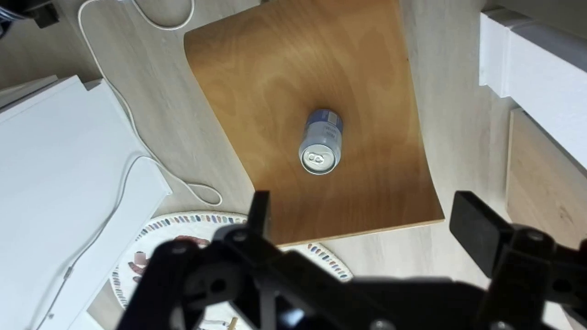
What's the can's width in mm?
66
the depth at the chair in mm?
676
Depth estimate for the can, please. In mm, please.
538
